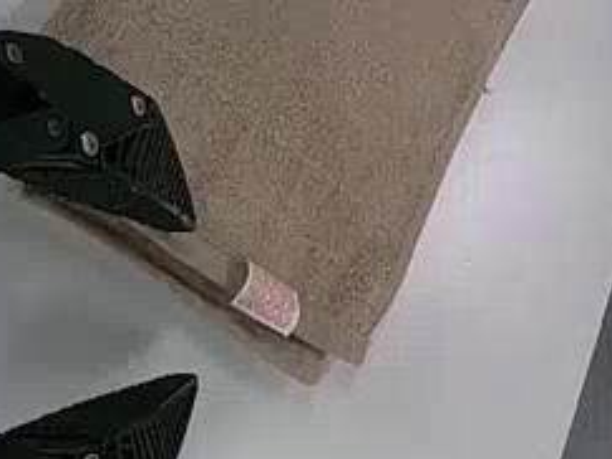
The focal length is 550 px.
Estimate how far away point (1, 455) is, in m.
0.11
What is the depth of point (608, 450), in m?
1.74
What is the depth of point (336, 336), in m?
0.24
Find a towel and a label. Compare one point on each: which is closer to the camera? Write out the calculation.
Towel: at (313, 139), depth ≈ 24.6 cm
Label: at (265, 298), depth ≈ 20.9 cm
Depths: 20.9 < 24.6
Closer: label
